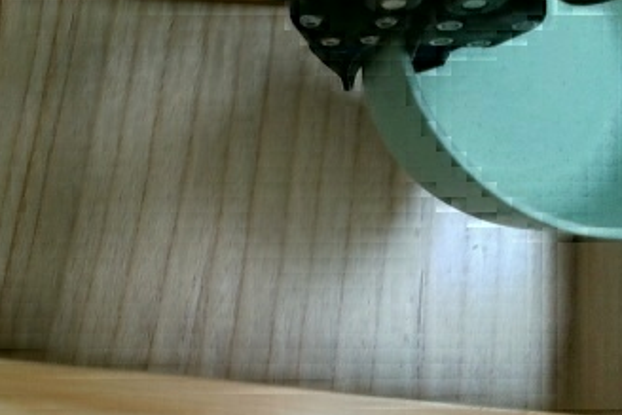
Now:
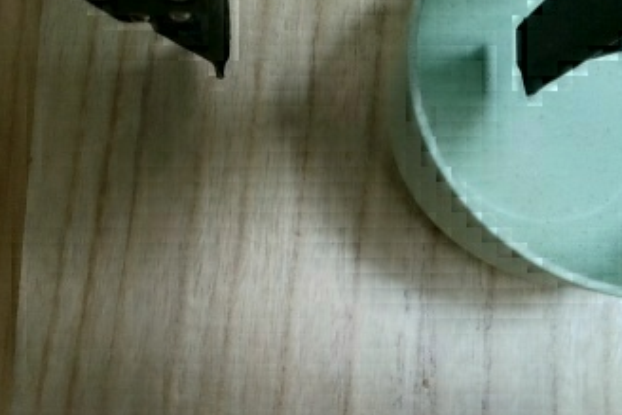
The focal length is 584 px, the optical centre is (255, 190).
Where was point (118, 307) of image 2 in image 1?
[24, 278]
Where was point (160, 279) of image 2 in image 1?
[50, 263]
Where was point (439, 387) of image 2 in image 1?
[205, 334]
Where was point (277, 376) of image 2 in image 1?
[113, 322]
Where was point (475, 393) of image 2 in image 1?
[225, 338]
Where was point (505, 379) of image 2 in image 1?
[243, 331]
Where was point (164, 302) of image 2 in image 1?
[51, 276]
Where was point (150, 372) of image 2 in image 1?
[40, 316]
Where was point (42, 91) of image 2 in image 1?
out of view
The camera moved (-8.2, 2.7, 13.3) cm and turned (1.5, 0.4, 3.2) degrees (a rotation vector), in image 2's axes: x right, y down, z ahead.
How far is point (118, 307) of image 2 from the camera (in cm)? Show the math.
In image 1: (24, 278)
Lens distortion: small
With the camera's turn undone = (24, 278) rotated by (-1.5, -0.4, -3.2) degrees = (24, 307)
Parallax in x = 24 - 118 = -94 px
Pixels from centre = 24 - 255 = -231 px
Depth = (focal length * move right - pixels from centre * move ahead) / parallax = (584 * (-8.2) - (-231) * 13.3) / (-94) = (-4788.8 - (-3072.3)) / (-94) = -1716.5 / (-94) = 18.3 cm
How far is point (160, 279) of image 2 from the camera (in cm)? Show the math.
In image 1: (50, 263)
Lens distortion: small
With the camera's turn undone = (50, 263) rotated by (-1.5, -0.4, -3.2) degrees = (49, 290)
Parallax in x = 49 - 160 = -111 px
Pixels from centre = 49 - 255 = -206 px
Depth = (focal length * move right - pixels from centre * move ahead) / parallax = (584 * (-8.2) - (-206) * 13.3) / (-111) = (-4788.8 - (-2739.8)) / (-111) = -2049 / (-111) = 18.5 cm
